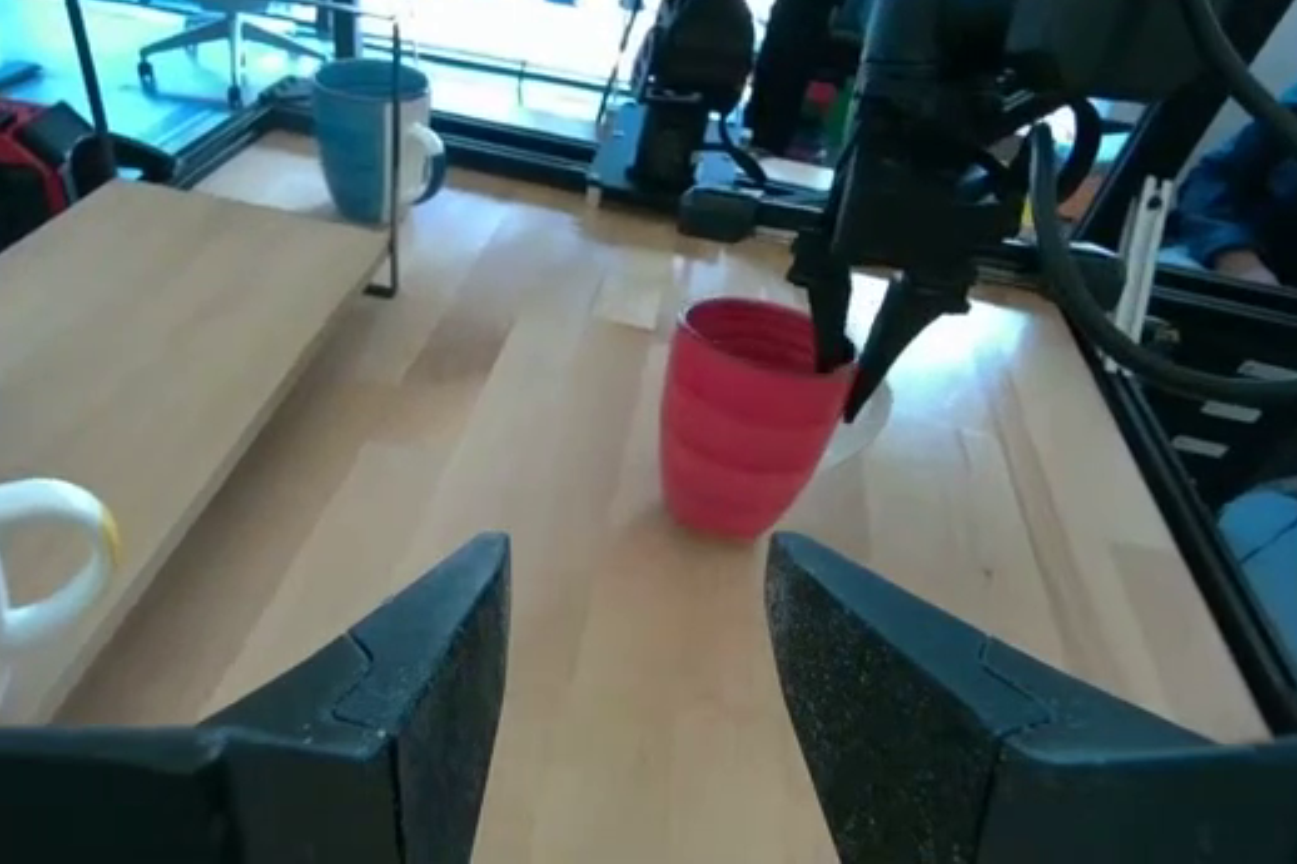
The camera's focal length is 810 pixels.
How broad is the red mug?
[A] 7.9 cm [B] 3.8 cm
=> A
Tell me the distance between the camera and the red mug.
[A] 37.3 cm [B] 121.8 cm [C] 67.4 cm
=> A
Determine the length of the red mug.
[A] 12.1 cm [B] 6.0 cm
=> A
